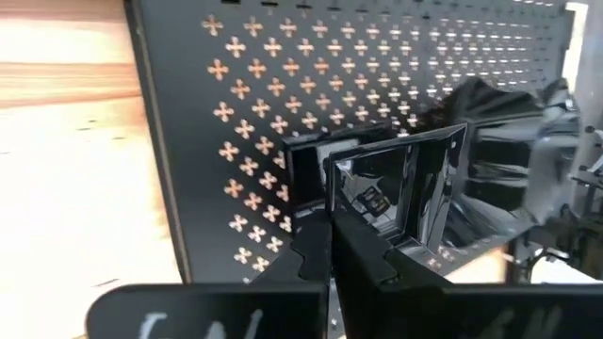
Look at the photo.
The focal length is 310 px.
**Which sits further from the lens, the surface at <161, 63> or the surface at <26, 260>?**
the surface at <26, 260>

**How long would a straight line from the surface at <26, 260> to the surface at <256, 171> be in centimeters?**
19.0 cm

**How much distance separates the camera from the surface at <72, 206> in centimeters?**
21.0 cm

**Depth estimate for the surface at <575, 261>, please. In centimeters, please.**
51.1 cm

**If I'm looking through this camera, how far away is the surface at <301, 192> in centimeters?**
14.1 cm

